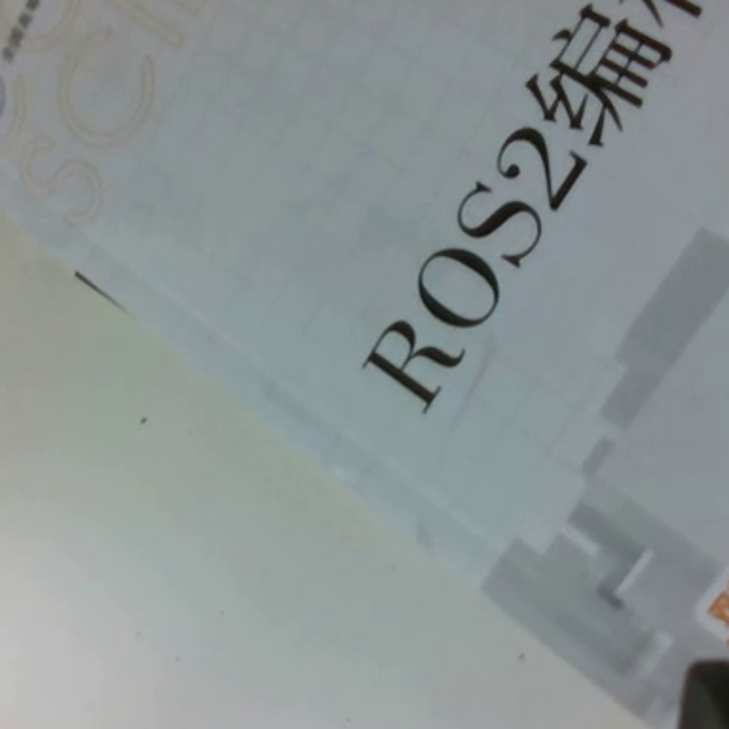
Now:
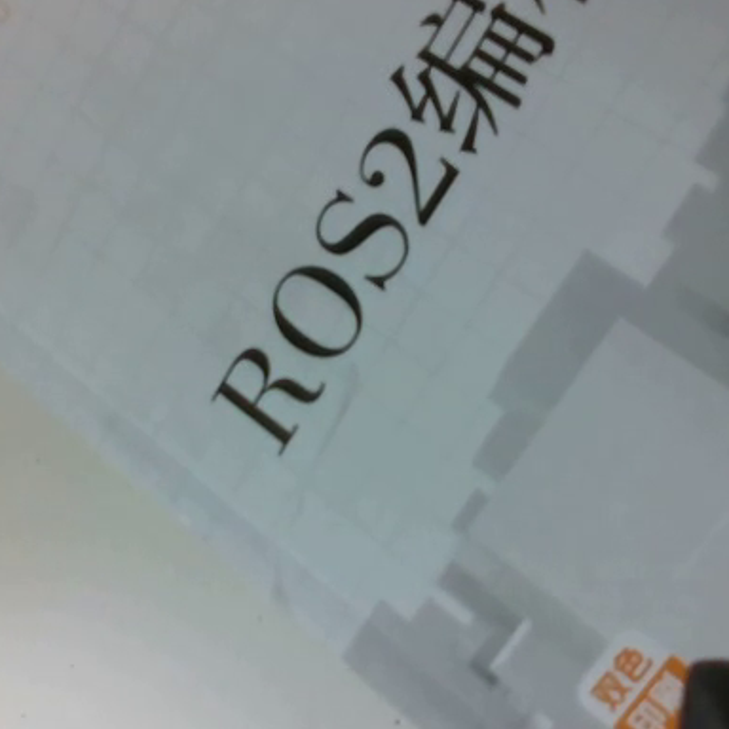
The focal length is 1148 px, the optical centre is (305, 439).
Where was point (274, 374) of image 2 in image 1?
[419, 344]
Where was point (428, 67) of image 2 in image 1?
[559, 74]
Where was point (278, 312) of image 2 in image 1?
[423, 289]
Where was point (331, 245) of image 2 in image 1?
[471, 230]
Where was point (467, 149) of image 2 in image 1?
[595, 143]
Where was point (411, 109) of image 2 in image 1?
[543, 110]
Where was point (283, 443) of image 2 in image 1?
[427, 402]
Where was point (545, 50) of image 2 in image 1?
[664, 58]
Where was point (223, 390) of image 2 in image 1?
[372, 358]
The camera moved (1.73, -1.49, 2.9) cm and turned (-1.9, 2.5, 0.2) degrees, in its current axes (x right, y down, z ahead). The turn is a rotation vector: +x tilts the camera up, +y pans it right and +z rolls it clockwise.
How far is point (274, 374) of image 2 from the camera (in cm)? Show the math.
Match in image 1: (419, 344)
Lens distortion: small
Corrected for the turn = (419, 344) rotated by (1.9, -2.5, -0.2) degrees = (368, 306)
Shift in x = 368 - 274 = 94 px
Pixels from centre = 368 - 305 = 63 px
Depth = (focal length * move right - pixels from centre * move ahead) / shift = (1148 * 1.73 - 63 * 2.9) / 94 = (1986.04 - 182.7) / 94 = 1803.34 / 94 = 19.2 cm
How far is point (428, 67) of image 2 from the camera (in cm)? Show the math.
Match in image 1: (559, 74)
Lens distortion: small
Corrected for the turn = (559, 74) rotated by (1.9, -2.5, -0.2) degrees = (508, 34)
Shift in x = 508 - 428 = 80 px
Pixels from centre = 508 - 305 = 203 px
Depth = (focal length * move right - pixels from centre * move ahead) / shift = (1148 * 1.73 - 203 * 2.9) / 80 = (1986.04 - 588.7) / 80 = 1397.34 / 80 = 17.5 cm
